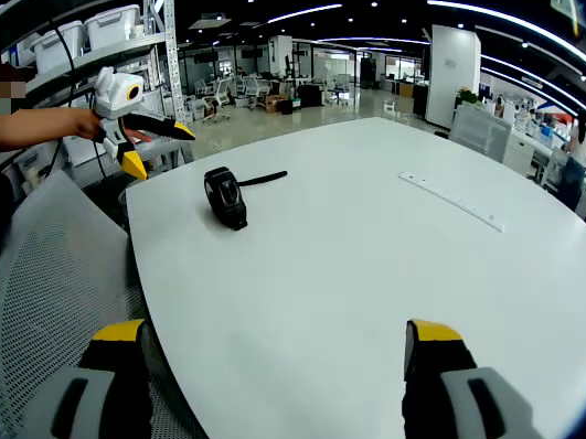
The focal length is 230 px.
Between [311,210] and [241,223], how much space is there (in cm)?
12.9

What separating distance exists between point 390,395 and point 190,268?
0.994 ft

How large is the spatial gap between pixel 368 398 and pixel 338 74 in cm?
668.3

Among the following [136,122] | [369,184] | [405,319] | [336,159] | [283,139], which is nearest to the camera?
[405,319]

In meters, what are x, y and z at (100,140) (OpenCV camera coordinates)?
(-0.302, -0.125, 0.263)

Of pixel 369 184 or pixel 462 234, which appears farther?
pixel 369 184

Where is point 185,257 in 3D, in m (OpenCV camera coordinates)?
(-0.163, 0.059, 0.329)

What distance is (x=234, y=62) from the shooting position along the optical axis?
499.6 cm

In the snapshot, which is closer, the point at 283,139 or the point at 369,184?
the point at 369,184

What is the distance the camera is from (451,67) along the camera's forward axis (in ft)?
11.140

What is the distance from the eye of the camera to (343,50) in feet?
17.169

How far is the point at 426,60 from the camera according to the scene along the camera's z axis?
406.0cm

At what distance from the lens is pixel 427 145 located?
77.0cm

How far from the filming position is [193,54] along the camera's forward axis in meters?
4.589

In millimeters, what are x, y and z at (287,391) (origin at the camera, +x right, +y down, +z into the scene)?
(-2, 167, 183)

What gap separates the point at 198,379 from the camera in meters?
0.185

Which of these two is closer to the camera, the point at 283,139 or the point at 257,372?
the point at 257,372

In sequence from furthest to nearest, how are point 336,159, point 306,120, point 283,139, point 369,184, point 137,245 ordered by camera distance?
1. point 306,120
2. point 283,139
3. point 336,159
4. point 369,184
5. point 137,245

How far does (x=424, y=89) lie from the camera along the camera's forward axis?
4.332m

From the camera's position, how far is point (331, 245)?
13.76 inches

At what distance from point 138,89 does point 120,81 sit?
4.3cm

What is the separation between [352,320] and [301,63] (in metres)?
6.522

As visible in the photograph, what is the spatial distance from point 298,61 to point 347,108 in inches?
78.18
